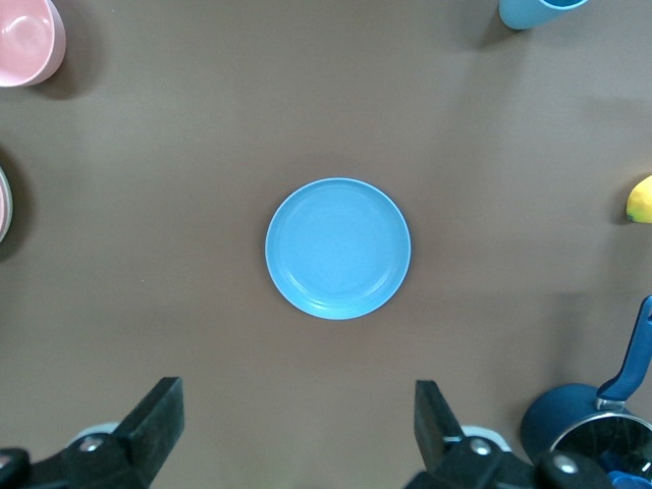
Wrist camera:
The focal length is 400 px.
- greater camera distance (point (413, 342), point (109, 456)): Point (413, 342).
- depth at point (229, 26): 0.503 metres.
- the blue plate @ (336, 250) / point (104, 234) distance: 0.333 metres.
- camera-to-point (104, 234) distance: 0.561 metres.
- lens-to-blue plate @ (336, 250) distance: 0.554 metres.
